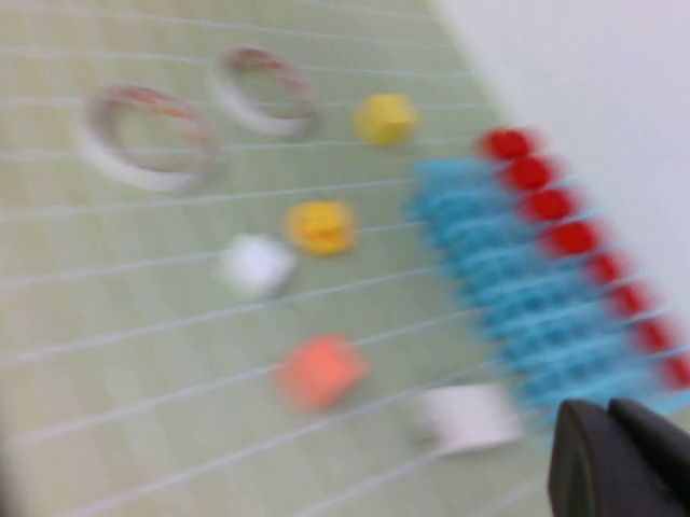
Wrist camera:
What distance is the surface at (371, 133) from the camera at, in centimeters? I'd say 62.7 centimeters.
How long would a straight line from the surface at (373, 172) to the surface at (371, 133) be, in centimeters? Straight line: 3.9 centimeters.
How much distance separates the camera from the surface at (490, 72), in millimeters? Somewhere near 799 millimeters.
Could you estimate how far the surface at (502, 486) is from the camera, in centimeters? 50.4 centimeters, roughly.
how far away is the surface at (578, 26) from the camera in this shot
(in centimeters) It's 70.8 centimeters away.
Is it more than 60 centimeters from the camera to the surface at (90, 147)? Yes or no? no
